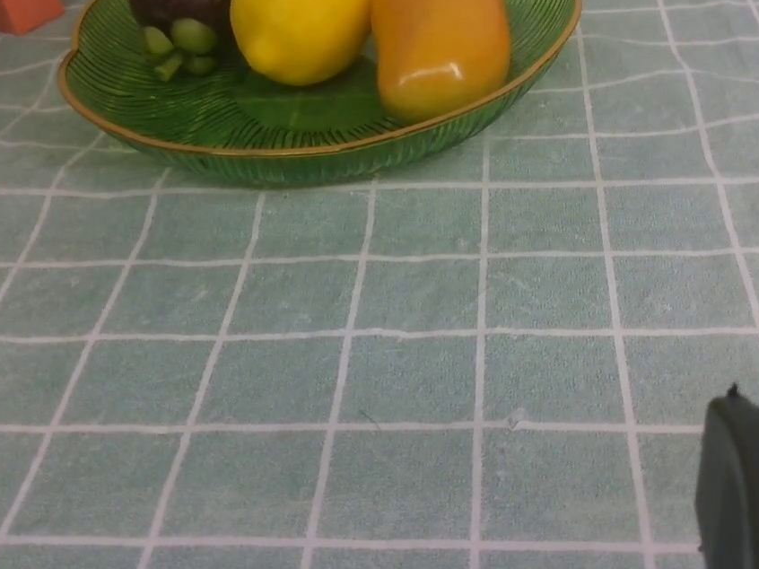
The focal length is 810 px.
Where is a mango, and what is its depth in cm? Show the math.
Location: (441, 33)
Edges: (374, 41), (508, 22)
Size in the image = sqrt((508 - 374)**2 + (41 - 22)**2) = 135 px
Actual size ~ 6.0 cm
Depth = focal length * actual size / size in the image = 810 * 6.0 / 135 = 36.0 cm
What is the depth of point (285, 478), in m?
0.254
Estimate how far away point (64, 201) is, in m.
0.366
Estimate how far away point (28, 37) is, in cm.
48.9
